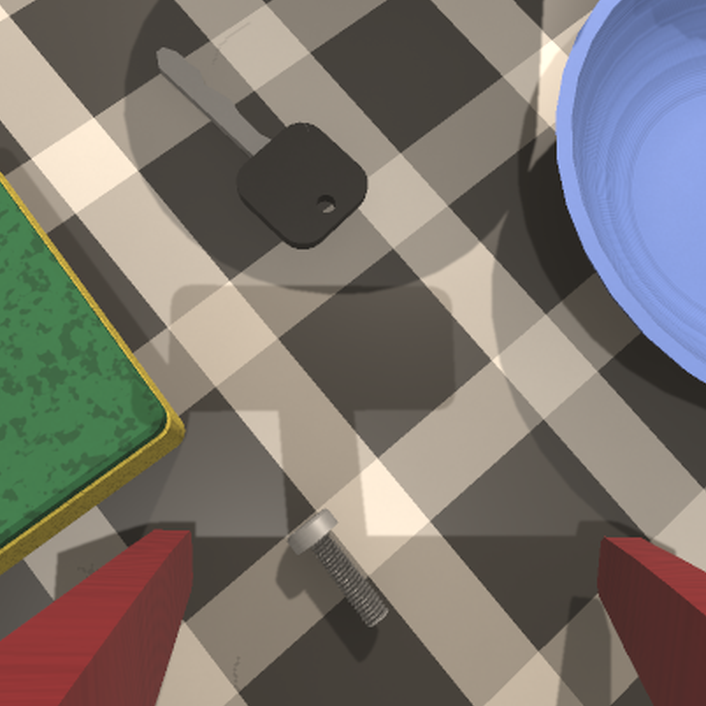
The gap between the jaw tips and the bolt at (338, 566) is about 0.4 in.
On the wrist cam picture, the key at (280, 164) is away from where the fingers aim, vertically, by 2.9 in up.
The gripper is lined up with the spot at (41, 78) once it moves 2.9 in left and 3.6 in up.
